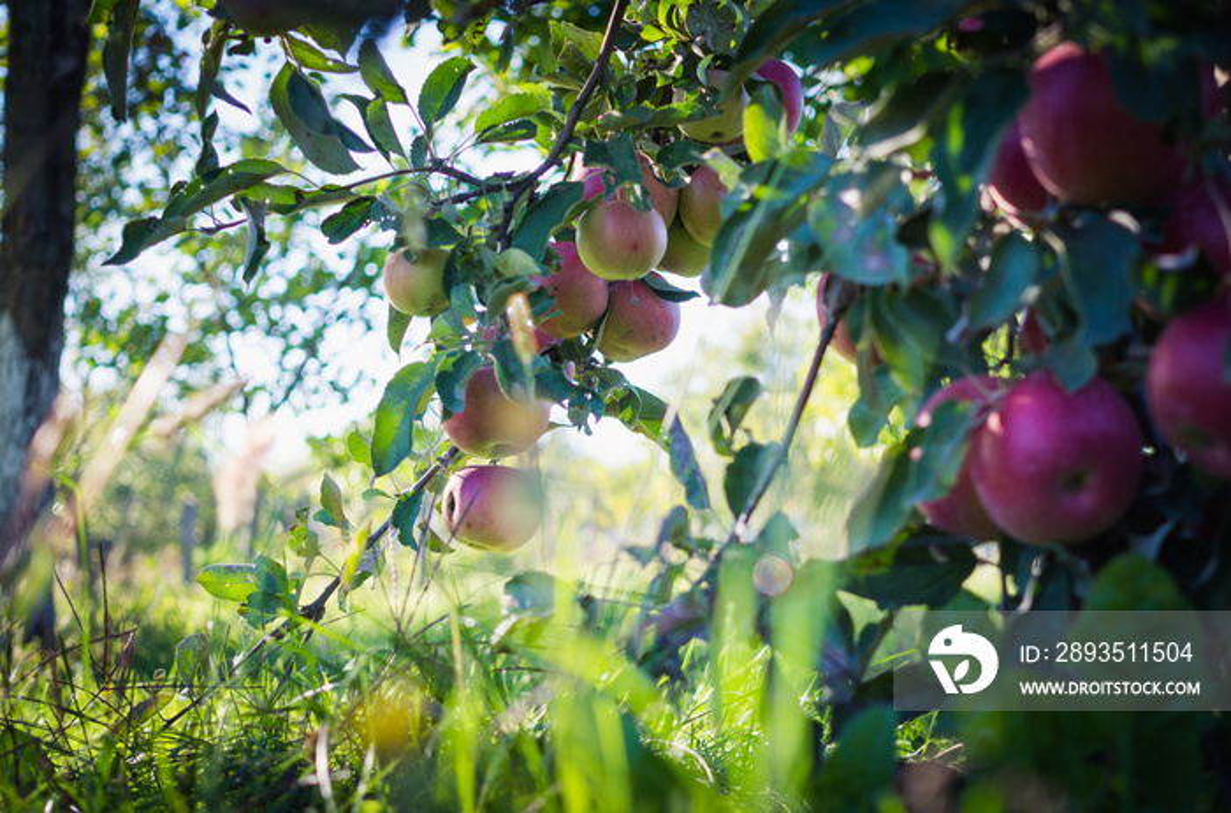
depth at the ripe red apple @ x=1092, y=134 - 0.457 m.
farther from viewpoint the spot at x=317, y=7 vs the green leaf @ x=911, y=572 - The spot at x=317, y=7.
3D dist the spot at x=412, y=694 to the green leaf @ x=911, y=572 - 0.298 m.
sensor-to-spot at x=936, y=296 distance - 0.502 m.
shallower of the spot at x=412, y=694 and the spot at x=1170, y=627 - The spot at x=1170, y=627.
